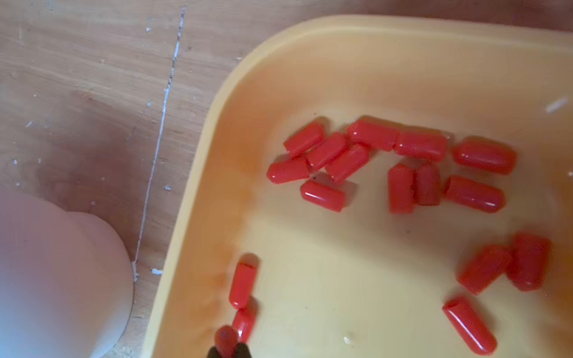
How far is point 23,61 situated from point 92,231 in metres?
0.173

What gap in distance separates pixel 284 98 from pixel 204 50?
0.257 ft

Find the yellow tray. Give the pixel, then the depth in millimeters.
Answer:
[219, 123], 126 millimeters

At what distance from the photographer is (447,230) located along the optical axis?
16.7 centimetres

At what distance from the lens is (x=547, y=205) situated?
0.527 ft

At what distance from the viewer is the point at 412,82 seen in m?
0.151

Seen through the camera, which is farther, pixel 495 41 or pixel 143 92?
pixel 143 92

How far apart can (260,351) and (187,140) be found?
130 mm

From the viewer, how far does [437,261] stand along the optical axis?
0.546 feet

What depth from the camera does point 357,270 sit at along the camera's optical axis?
171mm

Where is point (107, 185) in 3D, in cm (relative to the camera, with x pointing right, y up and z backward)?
(-13.1, -0.4, -20.1)

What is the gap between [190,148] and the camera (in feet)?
0.641

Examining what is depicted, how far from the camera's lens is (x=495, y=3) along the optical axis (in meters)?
0.181

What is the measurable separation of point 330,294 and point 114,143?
6.89 inches

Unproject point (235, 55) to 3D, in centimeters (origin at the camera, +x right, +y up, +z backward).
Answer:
(-3.5, 7.6, -19.9)

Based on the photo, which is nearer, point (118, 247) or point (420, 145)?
point (420, 145)

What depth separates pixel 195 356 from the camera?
155mm

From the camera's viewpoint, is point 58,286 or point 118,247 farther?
point 118,247
